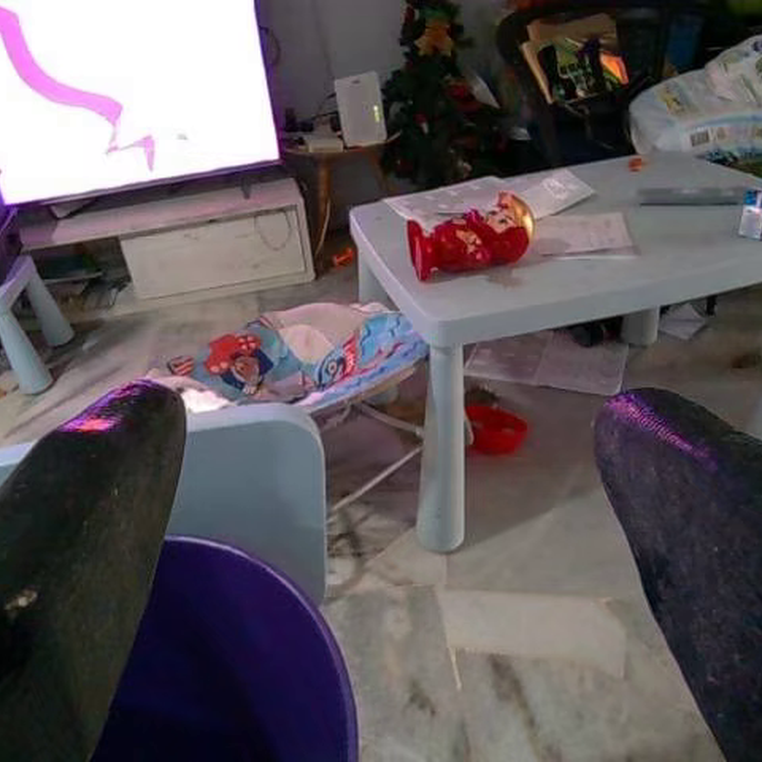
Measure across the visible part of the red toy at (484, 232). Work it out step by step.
Physical span ≈ 17.9 cm
Opposite edges: (410, 247), (532, 223)
Span in pixels = √((532 − 410)² + (247 − 223)²) = 124 px
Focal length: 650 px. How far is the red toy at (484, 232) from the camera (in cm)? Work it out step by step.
Depth = focal length × physical span / span in pixels = 650 × 17.9 / 124 = 93.8 cm
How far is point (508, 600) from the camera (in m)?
1.016
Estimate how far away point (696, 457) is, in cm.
7.6
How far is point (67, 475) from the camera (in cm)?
6.7
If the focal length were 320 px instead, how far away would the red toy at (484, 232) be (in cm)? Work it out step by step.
Depth = focal length × physical span / span in pixels = 320 × 17.9 / 124 = 46.2 cm
